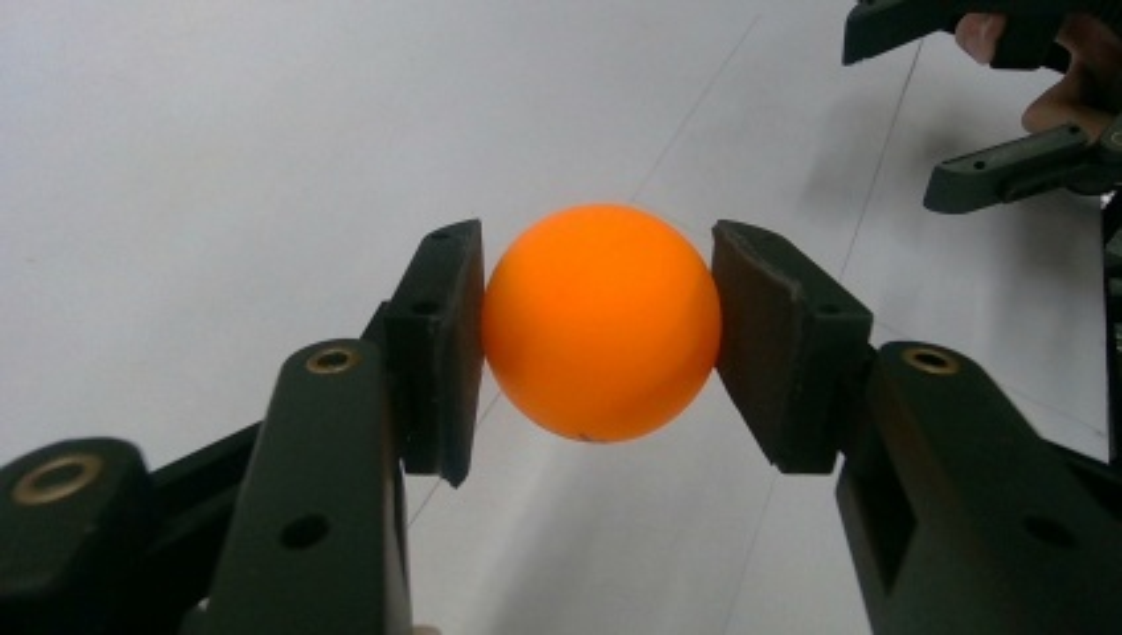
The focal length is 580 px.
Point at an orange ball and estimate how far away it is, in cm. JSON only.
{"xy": [602, 308], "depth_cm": 9.2}
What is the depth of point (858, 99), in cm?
31.2
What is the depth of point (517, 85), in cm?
27.8
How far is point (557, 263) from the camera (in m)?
0.096
